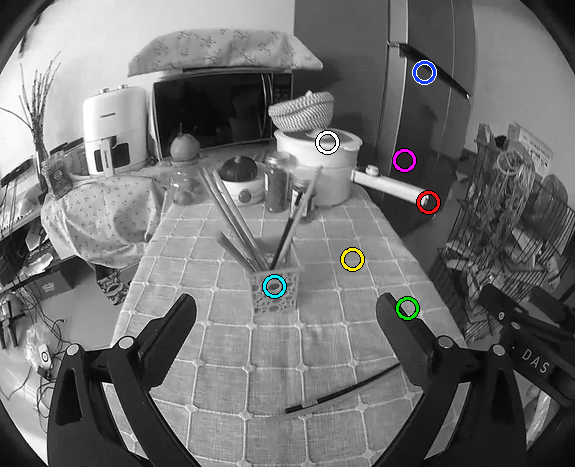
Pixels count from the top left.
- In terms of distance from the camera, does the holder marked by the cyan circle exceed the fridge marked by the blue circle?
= no
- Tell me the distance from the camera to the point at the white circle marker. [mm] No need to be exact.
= 502
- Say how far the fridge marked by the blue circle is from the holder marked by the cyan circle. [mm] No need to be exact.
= 787
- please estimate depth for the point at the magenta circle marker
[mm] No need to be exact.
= 649
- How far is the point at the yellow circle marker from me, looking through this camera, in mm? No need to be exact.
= 438
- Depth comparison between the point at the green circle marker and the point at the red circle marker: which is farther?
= point at the red circle marker
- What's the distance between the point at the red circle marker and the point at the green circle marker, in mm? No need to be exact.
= 890
